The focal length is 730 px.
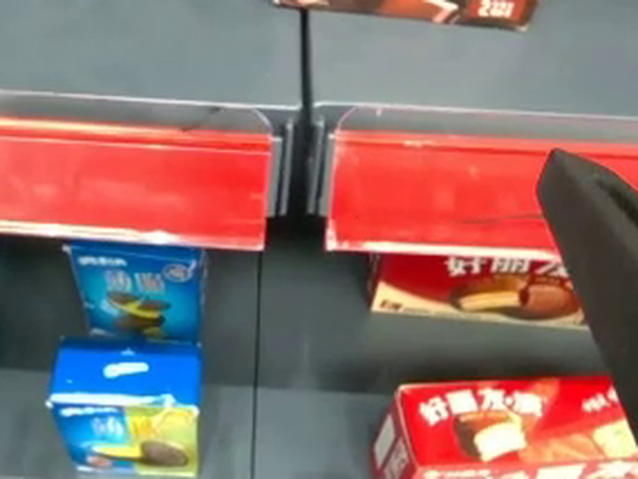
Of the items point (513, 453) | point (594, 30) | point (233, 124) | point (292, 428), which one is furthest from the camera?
point (292, 428)

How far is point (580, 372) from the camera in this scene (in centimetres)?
64.4

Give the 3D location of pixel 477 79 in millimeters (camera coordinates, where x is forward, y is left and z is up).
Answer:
(243, -50, 52)

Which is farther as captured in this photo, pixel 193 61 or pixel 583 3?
pixel 583 3

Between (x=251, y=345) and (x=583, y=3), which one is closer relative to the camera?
(x=583, y=3)

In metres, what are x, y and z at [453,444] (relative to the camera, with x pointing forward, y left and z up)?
(0.489, -0.082, -0.129)

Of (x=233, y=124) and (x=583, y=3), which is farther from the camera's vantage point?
(x=583, y=3)

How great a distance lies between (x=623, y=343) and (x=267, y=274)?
1.862 feet

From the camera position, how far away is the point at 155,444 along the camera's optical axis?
1.672ft

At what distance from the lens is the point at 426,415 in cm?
49.7

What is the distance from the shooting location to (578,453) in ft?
1.633

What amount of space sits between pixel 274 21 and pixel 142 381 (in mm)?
287

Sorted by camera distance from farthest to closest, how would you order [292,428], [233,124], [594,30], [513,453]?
[292,428]
[513,453]
[594,30]
[233,124]

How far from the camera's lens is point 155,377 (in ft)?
1.533

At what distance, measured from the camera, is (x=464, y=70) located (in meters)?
0.245

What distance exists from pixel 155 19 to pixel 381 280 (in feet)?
1.361

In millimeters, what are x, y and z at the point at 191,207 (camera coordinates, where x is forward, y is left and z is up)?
(237, 43, 11)

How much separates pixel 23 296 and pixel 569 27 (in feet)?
1.708

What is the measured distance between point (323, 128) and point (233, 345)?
42.1 centimetres

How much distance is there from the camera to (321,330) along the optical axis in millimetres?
645

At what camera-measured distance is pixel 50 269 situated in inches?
25.41

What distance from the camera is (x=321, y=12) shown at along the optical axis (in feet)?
0.845

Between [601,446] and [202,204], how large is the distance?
36.8 centimetres
